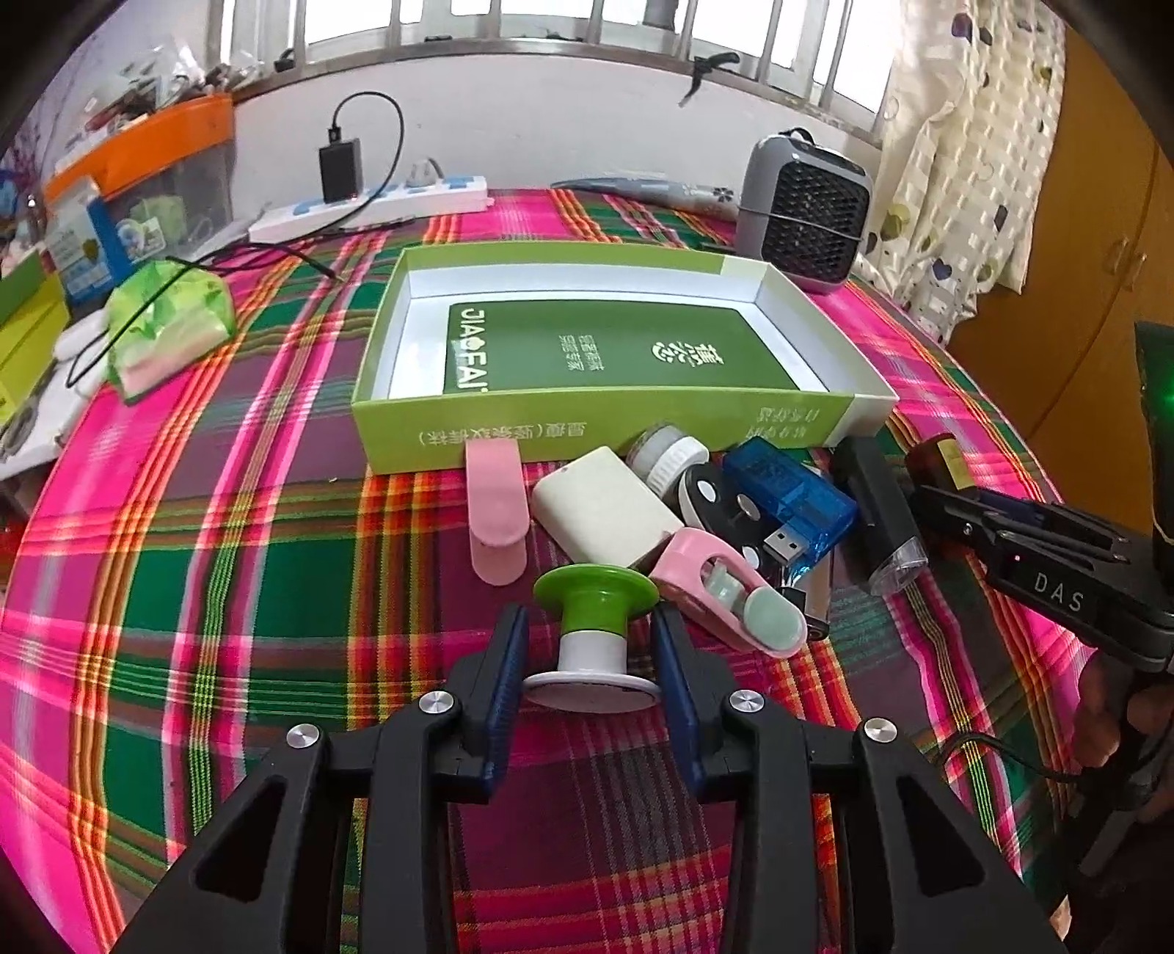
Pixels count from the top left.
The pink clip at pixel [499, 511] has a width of 17 mm.
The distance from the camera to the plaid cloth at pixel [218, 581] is 121 mm.
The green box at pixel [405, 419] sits 139 mm from the camera.
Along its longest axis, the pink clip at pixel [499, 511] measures 48 mm.
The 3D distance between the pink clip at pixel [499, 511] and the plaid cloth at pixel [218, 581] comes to 111 mm.
